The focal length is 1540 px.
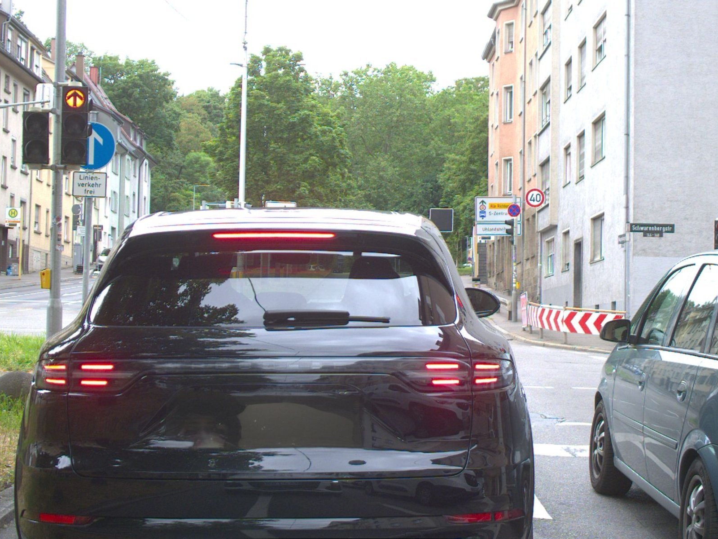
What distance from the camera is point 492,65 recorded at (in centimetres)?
7712

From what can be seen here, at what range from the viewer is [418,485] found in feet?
16.8

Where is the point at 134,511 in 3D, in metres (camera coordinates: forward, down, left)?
(5.15, 0.80, 0.75)

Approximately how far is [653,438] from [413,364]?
3732 mm

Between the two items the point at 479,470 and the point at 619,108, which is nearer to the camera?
the point at 479,470

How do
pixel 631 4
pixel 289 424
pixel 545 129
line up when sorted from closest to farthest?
1. pixel 289 424
2. pixel 631 4
3. pixel 545 129

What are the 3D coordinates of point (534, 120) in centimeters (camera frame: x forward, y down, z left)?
(5937, -571, -677)

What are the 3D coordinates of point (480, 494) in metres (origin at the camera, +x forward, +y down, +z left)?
(5.28, 0.77, -0.42)

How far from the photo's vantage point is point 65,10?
15.8m

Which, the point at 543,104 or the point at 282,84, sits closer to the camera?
the point at 543,104

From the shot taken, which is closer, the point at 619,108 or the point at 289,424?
the point at 289,424

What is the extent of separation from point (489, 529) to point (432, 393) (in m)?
0.50

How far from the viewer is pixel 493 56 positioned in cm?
7466

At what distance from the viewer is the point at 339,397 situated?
519 cm

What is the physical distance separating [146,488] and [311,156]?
57.5 meters

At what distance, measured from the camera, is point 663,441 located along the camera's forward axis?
8.10 m

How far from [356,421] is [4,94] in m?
76.0

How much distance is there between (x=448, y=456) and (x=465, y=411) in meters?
0.17

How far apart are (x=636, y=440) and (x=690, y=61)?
2878cm

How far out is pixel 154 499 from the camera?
5.23 m

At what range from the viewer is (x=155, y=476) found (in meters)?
5.26

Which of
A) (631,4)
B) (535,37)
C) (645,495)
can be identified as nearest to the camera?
(645,495)

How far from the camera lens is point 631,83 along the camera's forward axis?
1495 inches
